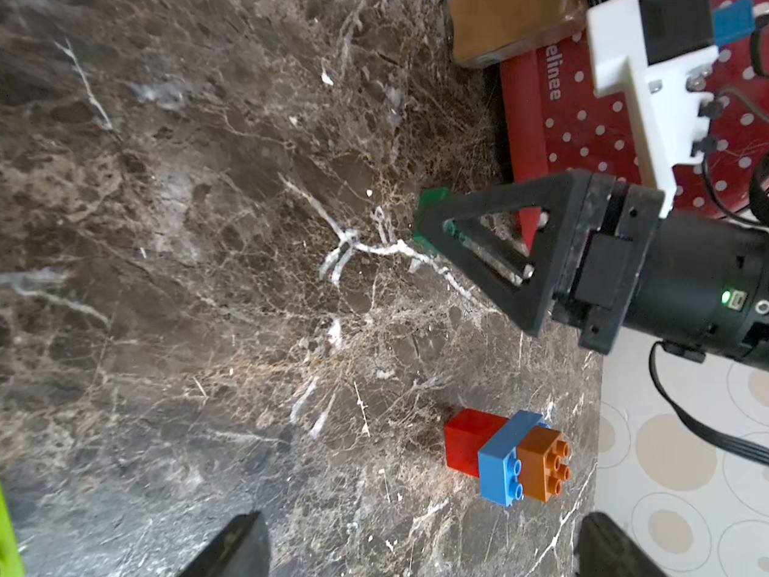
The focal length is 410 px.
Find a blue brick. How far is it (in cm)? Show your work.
Pixel: (498, 462)
Opposite edges: (490, 500), (524, 410)
Size in pixels = √((524 − 490)² + (500 − 410)²) = 96 px
Physical size ≈ 6.6 cm
Distance from the camera = focal length × physical size / size in pixels = 410 × 6.6 / 96 = 28.2 cm
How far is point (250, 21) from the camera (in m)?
0.18
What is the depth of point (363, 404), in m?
0.24
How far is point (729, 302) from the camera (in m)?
0.17
